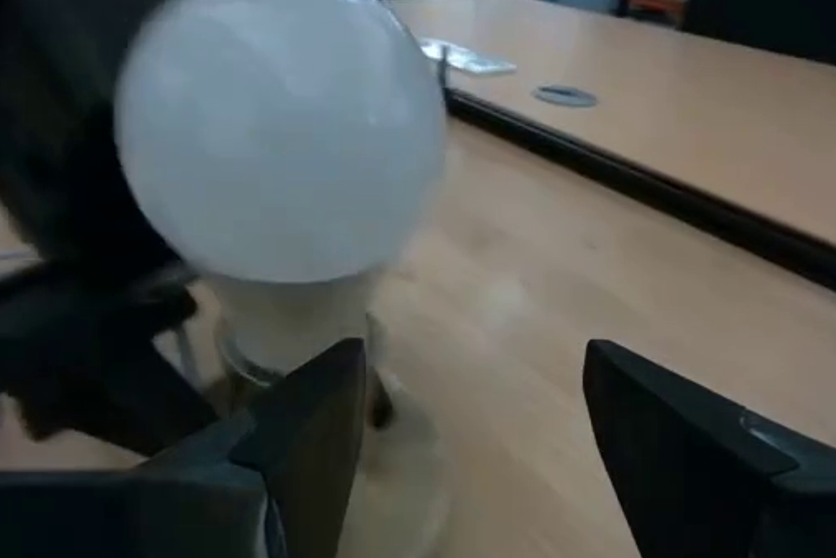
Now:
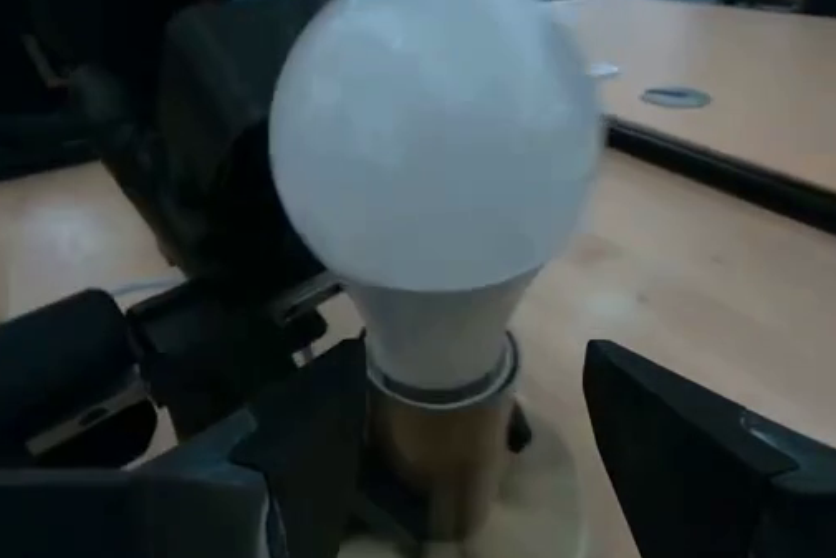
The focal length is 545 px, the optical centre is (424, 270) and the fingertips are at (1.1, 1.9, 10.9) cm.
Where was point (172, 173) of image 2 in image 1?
[18, 147]
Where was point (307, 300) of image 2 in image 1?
[174, 281]
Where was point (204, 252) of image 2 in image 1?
[57, 233]
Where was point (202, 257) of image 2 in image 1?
[56, 237]
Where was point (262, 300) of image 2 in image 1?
[125, 281]
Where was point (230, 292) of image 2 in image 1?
[89, 274]
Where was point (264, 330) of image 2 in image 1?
[123, 312]
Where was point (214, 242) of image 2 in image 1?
[67, 223]
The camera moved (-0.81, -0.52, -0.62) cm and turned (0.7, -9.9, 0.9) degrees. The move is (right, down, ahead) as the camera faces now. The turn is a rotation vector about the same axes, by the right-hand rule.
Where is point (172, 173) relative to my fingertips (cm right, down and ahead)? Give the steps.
Match in image 1: (18, 147)
Lens distortion: too large to triangulate
Depth ≈ 16.4 cm
Right of the camera = (x − centre x) × depth / focal length = (172 − 424) × 16.4 / 545 = -7.6 cm
Down from the camera = (y − centre y) × depth / focal length = (173 − 270) × 16.4 / 545 = -2.9 cm
Offset = (right, down, depth) − fingertips = (-7.6, -2.9, 16.4) − (1.1, 1.9, 10.9) = (-8.7, -4.8, 5.5) cm
Between the fingers? no
